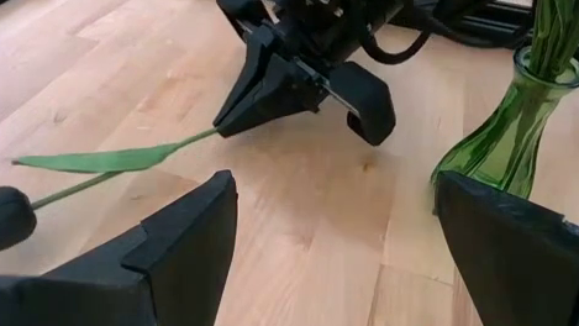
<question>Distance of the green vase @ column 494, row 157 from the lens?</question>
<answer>24.8 centimeters</answer>
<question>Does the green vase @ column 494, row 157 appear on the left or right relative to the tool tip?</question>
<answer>right</answer>
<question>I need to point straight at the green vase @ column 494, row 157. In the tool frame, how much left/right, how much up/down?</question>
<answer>11.1 centimeters right and 4.8 centimeters down</answer>
